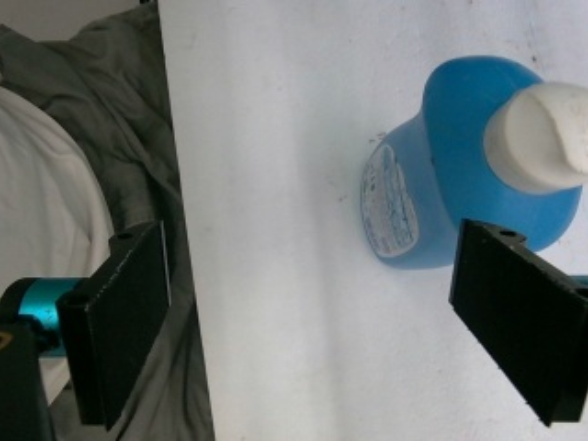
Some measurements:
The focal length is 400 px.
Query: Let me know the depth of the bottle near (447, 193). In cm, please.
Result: 14.8 cm
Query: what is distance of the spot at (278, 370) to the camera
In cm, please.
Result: 29.3 cm
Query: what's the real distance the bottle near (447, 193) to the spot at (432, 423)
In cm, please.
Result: 21.6 cm
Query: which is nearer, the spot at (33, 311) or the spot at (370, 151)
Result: the spot at (33, 311)
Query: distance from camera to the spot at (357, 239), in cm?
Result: 30.6 cm
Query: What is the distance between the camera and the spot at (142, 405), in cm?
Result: 33.0 cm
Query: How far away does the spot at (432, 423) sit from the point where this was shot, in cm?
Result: 29.1 cm
